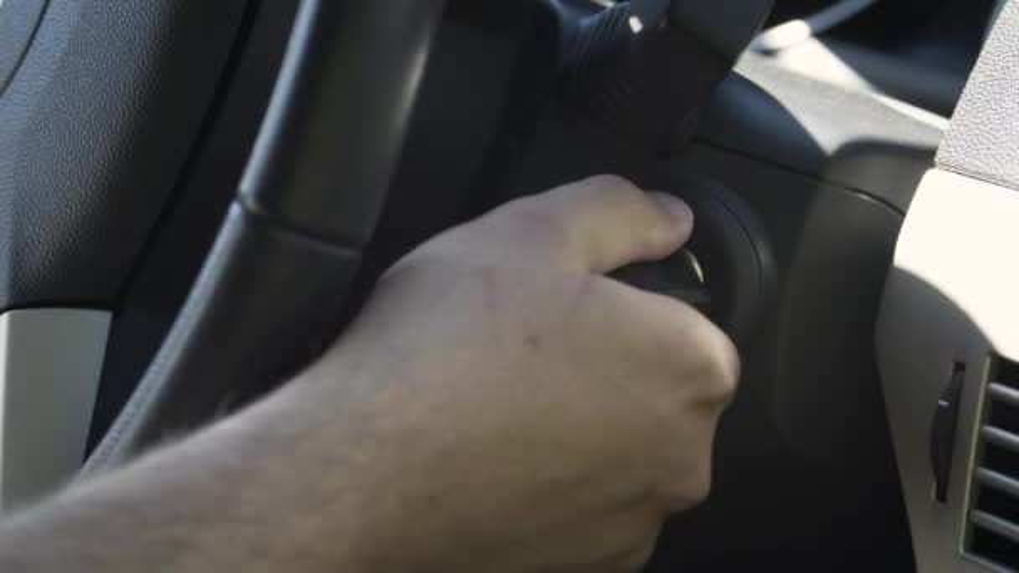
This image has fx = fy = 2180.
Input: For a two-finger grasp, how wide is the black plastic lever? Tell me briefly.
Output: 0.3 inches
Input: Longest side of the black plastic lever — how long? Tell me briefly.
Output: Maybe 1.9 inches.
